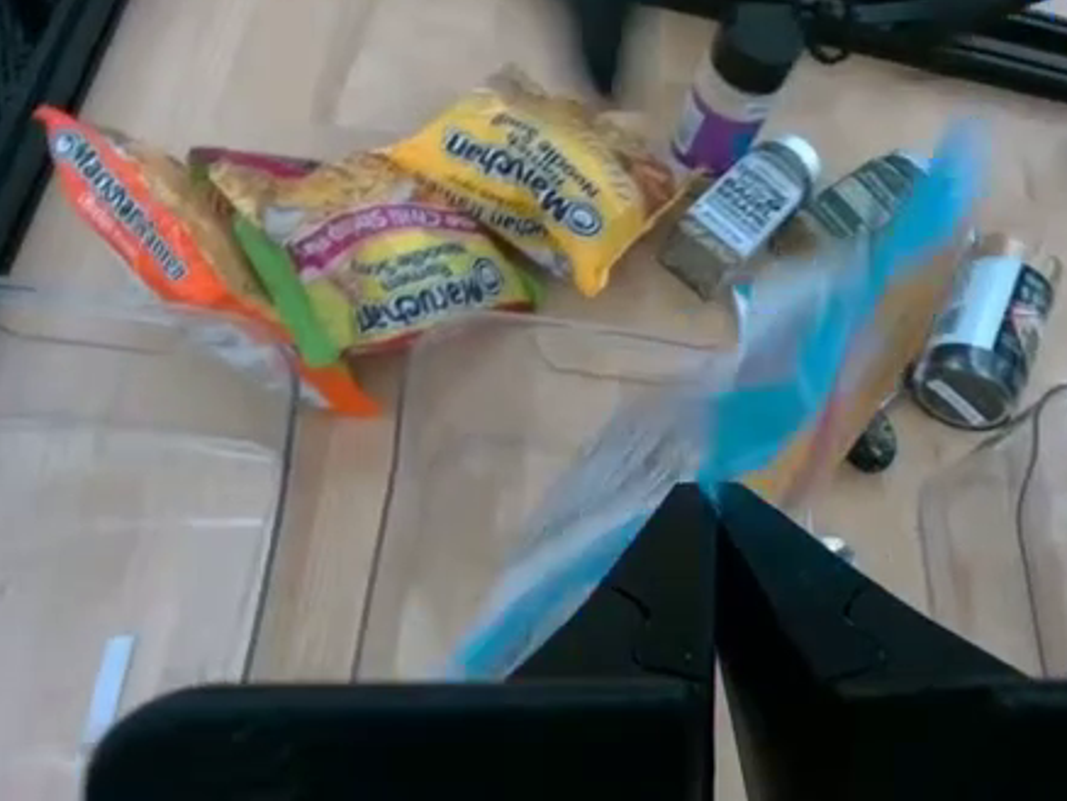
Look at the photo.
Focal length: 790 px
Input: Is the black cap at (758, 45) more or less of a hazard to an arm working on the left side of the view than to one on the right?
Output: Less.
Input: Suppose the robot is aiming for the black cap at (758, 45) but is positioned above the packet at (549, 171) by mistake. To fix this, should it move right or left?
Output: Right.
Input: Which would take more copies to span the length of a table: the packet at (549, 171) or the black cap at (758, 45)?
Output: The black cap.
Input: With only a small cloth at hand, which would be easier to cover completely, the packet at (549, 171) or the black cap at (758, 45)?
Output: The black cap.
